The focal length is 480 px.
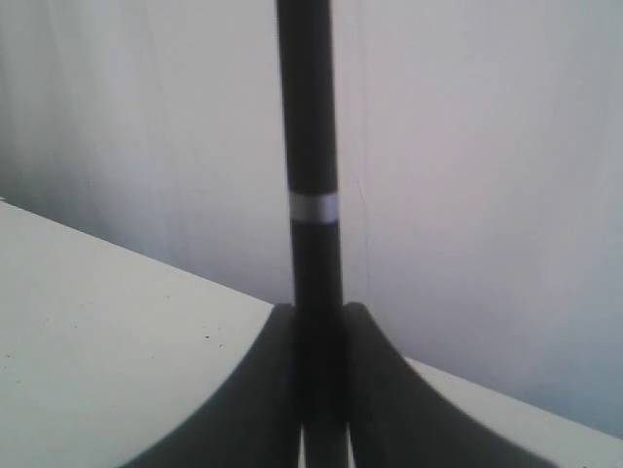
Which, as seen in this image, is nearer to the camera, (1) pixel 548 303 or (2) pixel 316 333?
(2) pixel 316 333

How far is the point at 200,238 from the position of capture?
2.287ft

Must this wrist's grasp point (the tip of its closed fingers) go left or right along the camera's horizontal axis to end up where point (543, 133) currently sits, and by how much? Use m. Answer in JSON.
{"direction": "right", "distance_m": 0.179}

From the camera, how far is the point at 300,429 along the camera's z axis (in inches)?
4.19

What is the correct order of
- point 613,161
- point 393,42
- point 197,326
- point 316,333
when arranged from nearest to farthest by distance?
point 316,333
point 613,161
point 393,42
point 197,326

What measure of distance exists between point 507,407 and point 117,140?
634 mm

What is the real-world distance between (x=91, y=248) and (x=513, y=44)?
58.9 cm

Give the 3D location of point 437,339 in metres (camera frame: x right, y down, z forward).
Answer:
(0.134, 0.132, 0.506)

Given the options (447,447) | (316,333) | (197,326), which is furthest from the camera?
(197,326)

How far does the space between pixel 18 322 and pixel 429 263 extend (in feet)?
1.444

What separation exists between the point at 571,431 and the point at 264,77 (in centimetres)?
42.5

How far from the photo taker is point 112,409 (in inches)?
15.65

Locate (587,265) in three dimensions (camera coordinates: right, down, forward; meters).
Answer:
(0.226, 0.042, 0.395)

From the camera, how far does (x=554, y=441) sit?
0.356m

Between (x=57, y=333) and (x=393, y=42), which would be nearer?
(x=393, y=42)

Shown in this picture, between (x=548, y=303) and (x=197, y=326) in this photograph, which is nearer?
(x=548, y=303)

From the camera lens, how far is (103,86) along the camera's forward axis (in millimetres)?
712

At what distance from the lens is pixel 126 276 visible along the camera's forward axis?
60.1cm

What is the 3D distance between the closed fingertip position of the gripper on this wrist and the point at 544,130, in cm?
32.5

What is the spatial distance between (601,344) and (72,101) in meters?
0.789

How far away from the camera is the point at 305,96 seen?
8.1 cm

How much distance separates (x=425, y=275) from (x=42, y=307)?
1.392 feet

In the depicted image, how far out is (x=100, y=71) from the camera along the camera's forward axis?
0.704 metres

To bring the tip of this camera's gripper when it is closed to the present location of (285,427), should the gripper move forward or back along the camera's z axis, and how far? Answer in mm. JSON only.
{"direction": "back", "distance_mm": 35}

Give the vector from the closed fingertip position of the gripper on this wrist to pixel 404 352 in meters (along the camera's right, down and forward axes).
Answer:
(0.104, 0.121, 0.417)

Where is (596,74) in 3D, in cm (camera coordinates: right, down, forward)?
(20.1, -9.8, 34.0)

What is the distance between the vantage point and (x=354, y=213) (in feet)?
1.685
